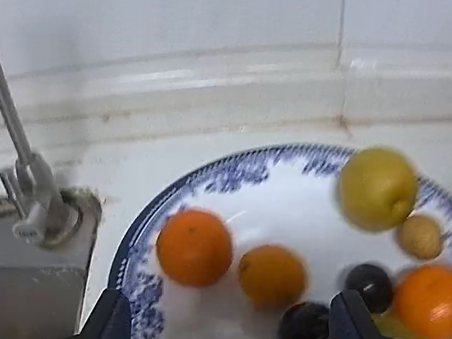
[request] In the photo, is the smooth orange at (x=193, y=242) right or left of the green fruit at (x=378, y=184)?
[reply] left
[request] In relation to the smooth orange at (x=193, y=242), is the faucet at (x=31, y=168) right or left in the image?
[reply] left
[request] Looking at the gripper camera image, is the smooth orange at (x=193, y=242) narrower than 20 millimetres? Yes or no?
[reply] no
[request] Direction in the image for moving the faucet to the smooth orange at (x=193, y=242)? Answer up or down.
[reply] down
